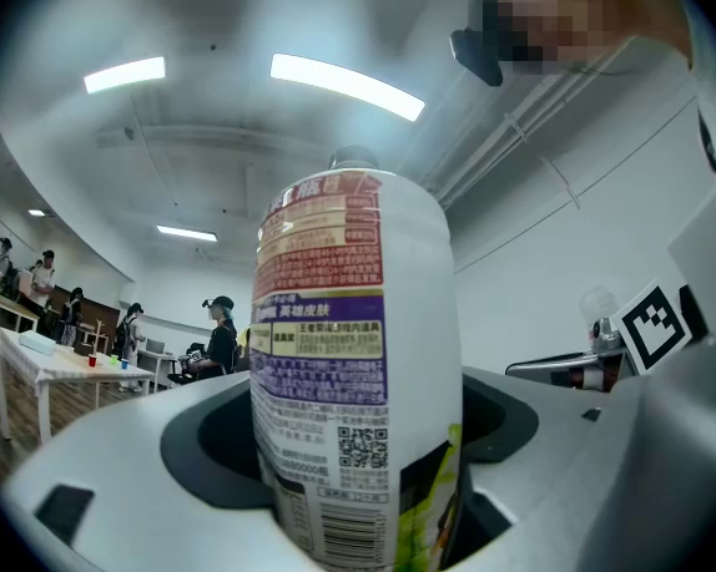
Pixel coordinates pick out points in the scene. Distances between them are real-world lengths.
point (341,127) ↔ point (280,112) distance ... 2.6 feet
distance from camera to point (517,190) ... 5.5 feet
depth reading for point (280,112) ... 5.5 feet
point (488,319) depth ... 6.6 feet
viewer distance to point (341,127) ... 6.3 feet
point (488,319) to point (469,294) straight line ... 1.4 feet
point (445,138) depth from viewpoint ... 6.2 feet
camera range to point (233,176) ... 8.0 feet
